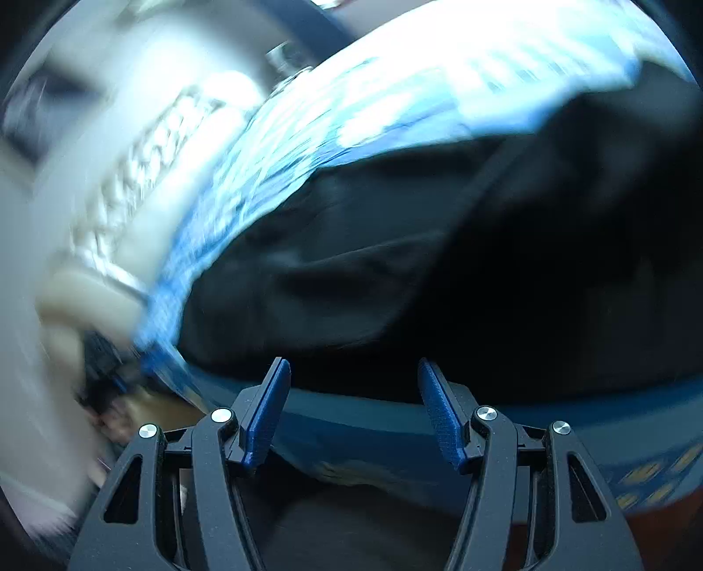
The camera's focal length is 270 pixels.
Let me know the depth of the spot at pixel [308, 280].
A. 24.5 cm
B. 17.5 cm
B.
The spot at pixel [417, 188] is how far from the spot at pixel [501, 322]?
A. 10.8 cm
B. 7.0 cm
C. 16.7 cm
A.
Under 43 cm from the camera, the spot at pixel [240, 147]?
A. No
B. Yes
A.
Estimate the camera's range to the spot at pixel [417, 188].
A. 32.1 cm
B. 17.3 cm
B.
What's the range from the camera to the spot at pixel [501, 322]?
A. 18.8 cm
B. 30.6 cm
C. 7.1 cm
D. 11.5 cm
D.
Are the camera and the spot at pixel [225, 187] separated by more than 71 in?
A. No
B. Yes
A.
